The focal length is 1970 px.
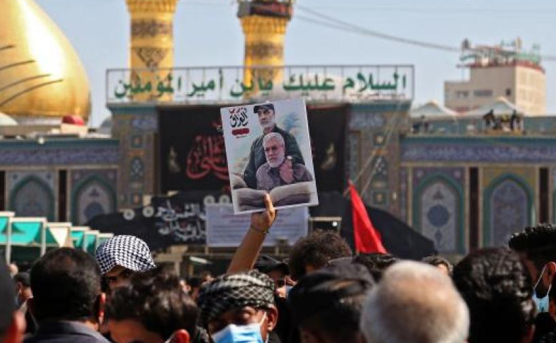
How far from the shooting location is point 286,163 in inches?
365

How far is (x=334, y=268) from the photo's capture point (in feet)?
16.3

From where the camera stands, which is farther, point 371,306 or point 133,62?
point 133,62

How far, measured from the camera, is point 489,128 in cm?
4888

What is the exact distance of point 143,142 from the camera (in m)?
48.4

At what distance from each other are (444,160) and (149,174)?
282 inches

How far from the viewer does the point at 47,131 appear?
5303 cm

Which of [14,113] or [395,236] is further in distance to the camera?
[14,113]

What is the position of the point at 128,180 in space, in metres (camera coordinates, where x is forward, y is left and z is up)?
(48.43, 3.69, -0.21)

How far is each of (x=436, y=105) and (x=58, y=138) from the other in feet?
56.2

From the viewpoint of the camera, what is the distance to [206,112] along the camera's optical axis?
47.2m

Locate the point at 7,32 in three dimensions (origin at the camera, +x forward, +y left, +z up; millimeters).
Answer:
(56307, 7747, 3976)

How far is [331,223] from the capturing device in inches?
1750

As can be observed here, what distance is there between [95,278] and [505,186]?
1627 inches

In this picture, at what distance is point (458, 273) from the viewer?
5.01 m

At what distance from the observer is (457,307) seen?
3.74m

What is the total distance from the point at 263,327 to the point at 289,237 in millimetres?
38309

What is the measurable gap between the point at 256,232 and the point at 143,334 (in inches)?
87.7

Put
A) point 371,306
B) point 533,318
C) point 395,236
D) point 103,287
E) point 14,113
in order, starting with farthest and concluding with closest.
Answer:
point 14,113 → point 395,236 → point 103,287 → point 533,318 → point 371,306

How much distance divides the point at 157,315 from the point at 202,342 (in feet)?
4.80

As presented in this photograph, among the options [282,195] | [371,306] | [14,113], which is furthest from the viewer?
[14,113]

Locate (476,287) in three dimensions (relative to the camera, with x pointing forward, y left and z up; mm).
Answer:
(4920, -494, -288)

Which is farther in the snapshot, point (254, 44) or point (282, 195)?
point (254, 44)
